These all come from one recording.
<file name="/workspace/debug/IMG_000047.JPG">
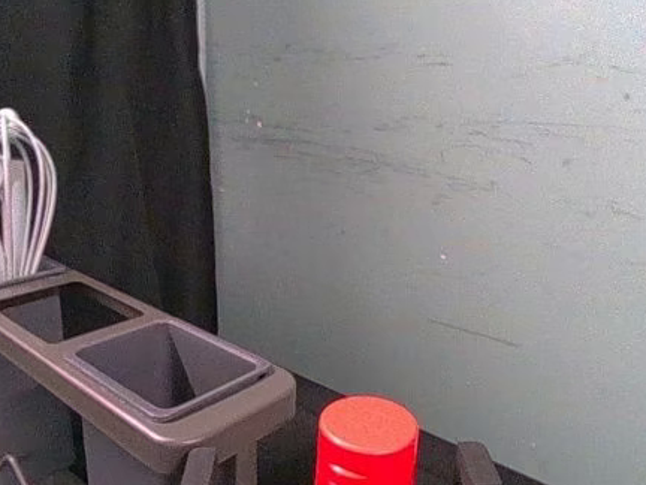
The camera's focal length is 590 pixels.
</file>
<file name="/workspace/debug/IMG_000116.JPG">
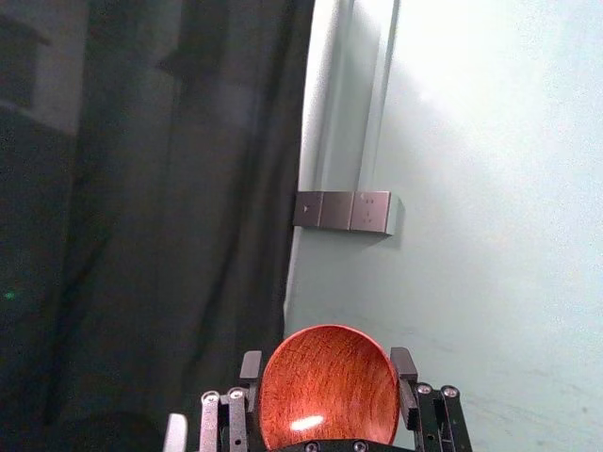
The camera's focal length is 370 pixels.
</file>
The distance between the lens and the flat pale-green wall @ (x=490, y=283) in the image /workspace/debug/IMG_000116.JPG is 644mm.
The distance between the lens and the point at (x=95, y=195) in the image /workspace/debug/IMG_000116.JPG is 715mm.
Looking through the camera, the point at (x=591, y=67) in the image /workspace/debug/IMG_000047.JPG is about 614mm away.
